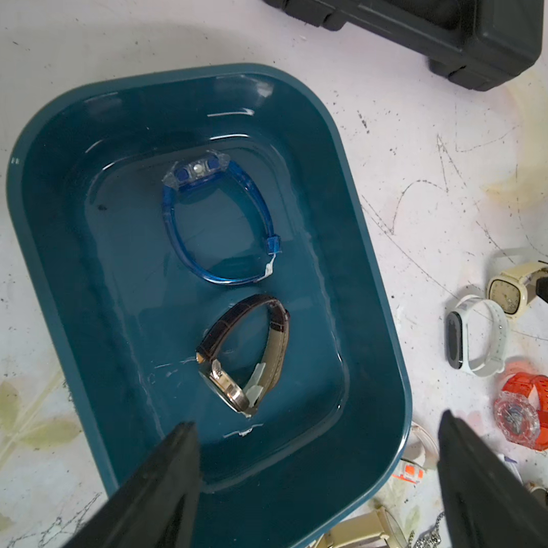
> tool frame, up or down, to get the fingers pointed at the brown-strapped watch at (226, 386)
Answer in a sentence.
For pointing at the brown-strapped watch at (226, 386), the required vertical shift in the gripper frame is down.
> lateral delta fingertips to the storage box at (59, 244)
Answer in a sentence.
The side offset from the fingertips to the storage box at (59, 244) works out to 12.8 cm to the left.
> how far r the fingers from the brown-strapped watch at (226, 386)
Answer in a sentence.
Measured from the fingertips, the brown-strapped watch at (226, 386) is 13.0 cm away.
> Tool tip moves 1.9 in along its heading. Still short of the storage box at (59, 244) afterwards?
Yes.
